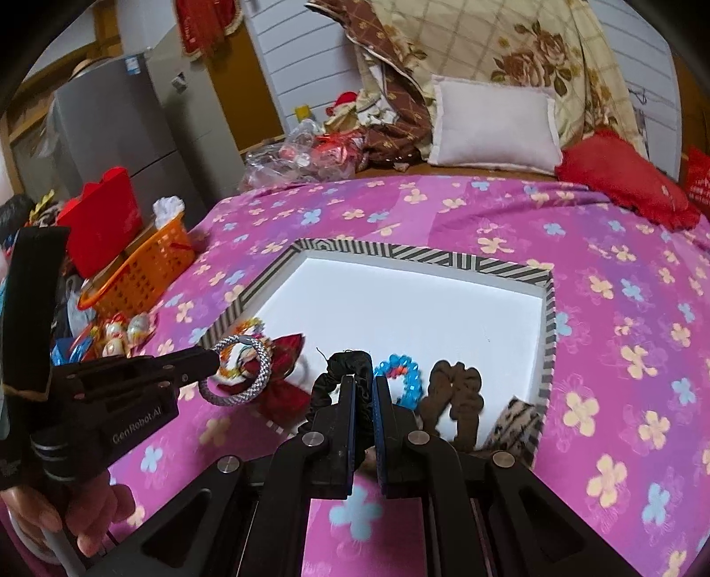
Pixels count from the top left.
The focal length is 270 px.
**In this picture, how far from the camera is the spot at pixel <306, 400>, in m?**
0.219 m

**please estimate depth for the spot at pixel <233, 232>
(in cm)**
58.3 cm

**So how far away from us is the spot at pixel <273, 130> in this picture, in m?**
1.040 m

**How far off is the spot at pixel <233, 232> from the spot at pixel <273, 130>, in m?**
0.824 m

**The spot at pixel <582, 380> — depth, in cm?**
17.2 cm

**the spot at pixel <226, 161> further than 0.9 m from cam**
yes

